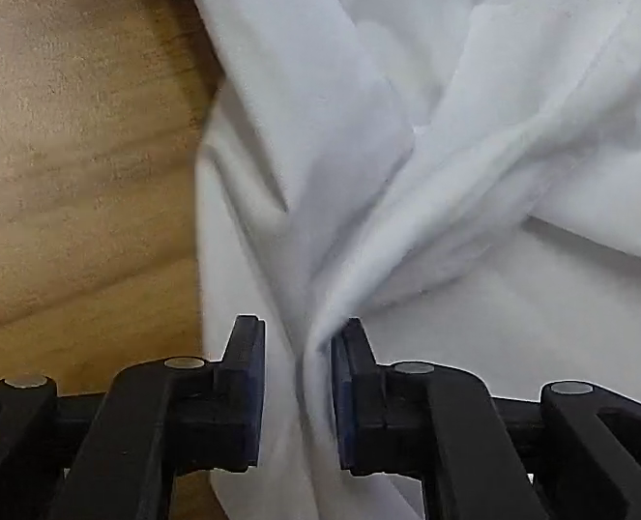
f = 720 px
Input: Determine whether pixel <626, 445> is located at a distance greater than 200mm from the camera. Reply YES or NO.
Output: NO.
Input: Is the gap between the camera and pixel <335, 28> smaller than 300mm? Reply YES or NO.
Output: YES.
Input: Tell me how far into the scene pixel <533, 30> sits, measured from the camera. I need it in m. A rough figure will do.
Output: I'd say 0.20m.
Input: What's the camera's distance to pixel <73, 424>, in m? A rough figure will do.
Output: Roughly 0.09m from the viewpoint.
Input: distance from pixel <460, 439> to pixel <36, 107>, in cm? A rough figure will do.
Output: approx 14cm
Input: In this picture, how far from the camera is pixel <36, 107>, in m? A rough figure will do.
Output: It's roughly 0.17m from the lens.
